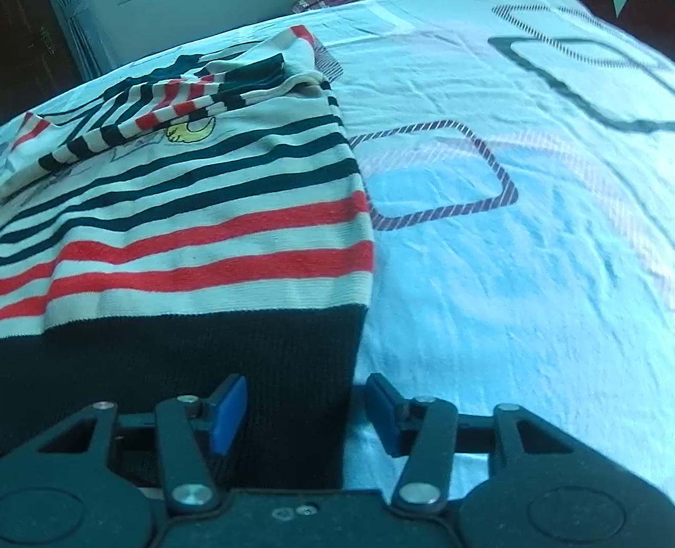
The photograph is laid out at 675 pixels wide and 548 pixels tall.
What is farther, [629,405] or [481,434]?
[629,405]

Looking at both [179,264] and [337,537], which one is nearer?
[337,537]

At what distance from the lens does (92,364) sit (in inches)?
7.07

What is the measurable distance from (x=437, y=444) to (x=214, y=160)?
0.905 ft

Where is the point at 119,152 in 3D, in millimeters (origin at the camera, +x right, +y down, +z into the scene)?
(-212, -124, 324)

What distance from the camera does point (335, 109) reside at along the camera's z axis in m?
0.303

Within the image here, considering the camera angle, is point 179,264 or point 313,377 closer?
point 313,377

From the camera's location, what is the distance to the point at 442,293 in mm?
192

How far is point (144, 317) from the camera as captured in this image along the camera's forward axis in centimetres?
19.2

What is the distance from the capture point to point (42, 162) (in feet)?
1.017

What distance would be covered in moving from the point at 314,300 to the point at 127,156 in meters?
0.258

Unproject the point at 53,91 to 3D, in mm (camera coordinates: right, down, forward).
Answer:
(-1597, -1088, 1579)

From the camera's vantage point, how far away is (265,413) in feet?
0.527

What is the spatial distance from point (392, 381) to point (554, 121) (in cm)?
27.0

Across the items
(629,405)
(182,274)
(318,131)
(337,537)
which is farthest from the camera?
(318,131)

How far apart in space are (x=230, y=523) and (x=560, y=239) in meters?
0.224

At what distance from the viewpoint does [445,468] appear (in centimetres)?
6.5

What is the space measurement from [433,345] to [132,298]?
0.543 feet

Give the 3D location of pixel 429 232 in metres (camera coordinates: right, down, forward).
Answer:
(0.053, -0.024, 0.216)

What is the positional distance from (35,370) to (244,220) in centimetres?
16.5

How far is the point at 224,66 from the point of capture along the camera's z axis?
40.6 centimetres

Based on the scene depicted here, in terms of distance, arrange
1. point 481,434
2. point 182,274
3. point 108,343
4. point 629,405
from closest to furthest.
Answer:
1. point 481,434
2. point 629,405
3. point 108,343
4. point 182,274

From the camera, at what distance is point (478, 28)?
452mm
